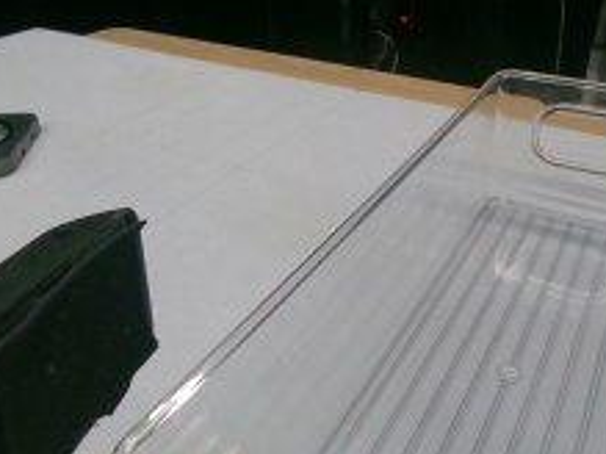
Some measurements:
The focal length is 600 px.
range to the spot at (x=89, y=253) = 81 mm
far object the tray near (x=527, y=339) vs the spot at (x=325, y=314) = the tray near (x=527, y=339)
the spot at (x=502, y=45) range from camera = 1638 mm
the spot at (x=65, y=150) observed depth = 413 mm
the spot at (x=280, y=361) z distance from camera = 169 mm
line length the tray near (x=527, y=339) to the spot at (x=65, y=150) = 316 mm
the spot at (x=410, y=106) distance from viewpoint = 450 mm
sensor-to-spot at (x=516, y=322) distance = 243 mm
